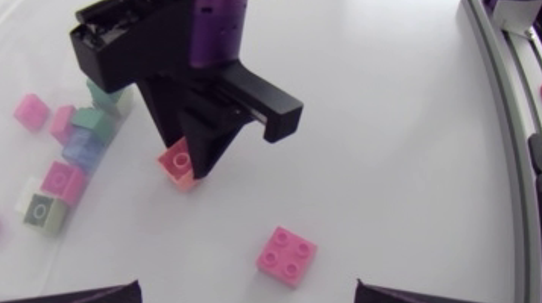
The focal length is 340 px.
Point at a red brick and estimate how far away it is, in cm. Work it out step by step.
Pixel: (178, 164)
Edges: (170, 146), (183, 190)
Span in pixels = sqrt((183 - 170)^2 + (190 - 146)^2) = 46 px
True span ≈ 3.8 cm
Depth = focal length * true span / span in pixels = 340 * 3.8 / 46 = 28.1 cm
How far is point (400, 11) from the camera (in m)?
0.347
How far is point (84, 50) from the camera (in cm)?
15.1
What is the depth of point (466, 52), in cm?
31.1
